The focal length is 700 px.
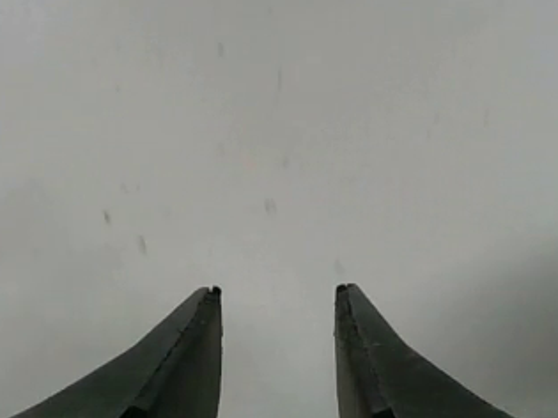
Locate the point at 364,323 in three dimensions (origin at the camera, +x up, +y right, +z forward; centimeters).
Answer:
(-1.9, 1.4, 11.8)

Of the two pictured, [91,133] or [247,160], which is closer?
[247,160]

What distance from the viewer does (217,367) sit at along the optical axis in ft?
0.463

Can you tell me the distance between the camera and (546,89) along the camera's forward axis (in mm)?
281

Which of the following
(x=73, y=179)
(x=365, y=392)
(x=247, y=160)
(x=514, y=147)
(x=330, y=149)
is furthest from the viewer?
(x=73, y=179)

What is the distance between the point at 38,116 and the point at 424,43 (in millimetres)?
228

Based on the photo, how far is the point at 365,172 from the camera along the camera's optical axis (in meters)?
0.329

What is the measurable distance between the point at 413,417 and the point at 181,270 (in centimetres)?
32.7

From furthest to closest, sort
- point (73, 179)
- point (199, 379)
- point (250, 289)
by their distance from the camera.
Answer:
1. point (73, 179)
2. point (250, 289)
3. point (199, 379)

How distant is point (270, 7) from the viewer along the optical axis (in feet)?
1.056

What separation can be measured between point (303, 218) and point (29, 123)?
17.6 cm

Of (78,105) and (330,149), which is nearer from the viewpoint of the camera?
(330,149)

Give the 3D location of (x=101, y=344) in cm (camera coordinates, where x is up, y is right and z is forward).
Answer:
(-8.6, -11.2, 44.8)

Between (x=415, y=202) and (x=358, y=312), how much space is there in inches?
8.13

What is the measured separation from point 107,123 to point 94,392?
31.1 cm

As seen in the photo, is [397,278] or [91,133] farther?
[91,133]

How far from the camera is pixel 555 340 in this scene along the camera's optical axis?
31.5 cm

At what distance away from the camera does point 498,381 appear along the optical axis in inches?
13.17

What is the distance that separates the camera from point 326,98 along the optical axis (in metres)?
0.325

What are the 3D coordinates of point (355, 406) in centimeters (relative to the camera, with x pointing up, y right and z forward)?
(-2.7, 1.0, 9.4)

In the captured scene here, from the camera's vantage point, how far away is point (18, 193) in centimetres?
43.3

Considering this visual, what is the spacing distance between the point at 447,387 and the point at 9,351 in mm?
458

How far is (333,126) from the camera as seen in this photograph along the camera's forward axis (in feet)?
1.077
